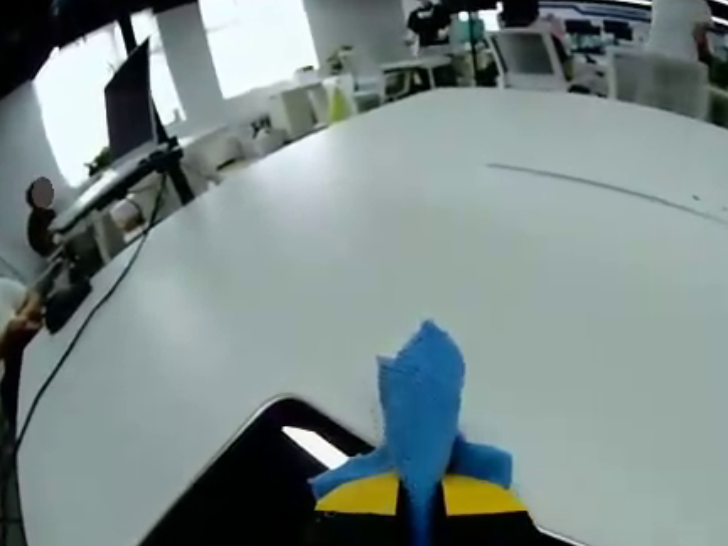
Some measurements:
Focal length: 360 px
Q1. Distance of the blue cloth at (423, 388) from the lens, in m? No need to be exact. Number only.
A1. 0.11

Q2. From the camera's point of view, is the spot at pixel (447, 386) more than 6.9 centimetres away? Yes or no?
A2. Yes

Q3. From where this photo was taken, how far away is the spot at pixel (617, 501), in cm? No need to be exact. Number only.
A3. 9

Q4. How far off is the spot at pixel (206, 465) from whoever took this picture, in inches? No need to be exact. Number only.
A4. 6

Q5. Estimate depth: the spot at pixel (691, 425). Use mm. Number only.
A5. 98

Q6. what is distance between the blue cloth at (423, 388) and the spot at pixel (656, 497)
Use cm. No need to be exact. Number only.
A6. 11

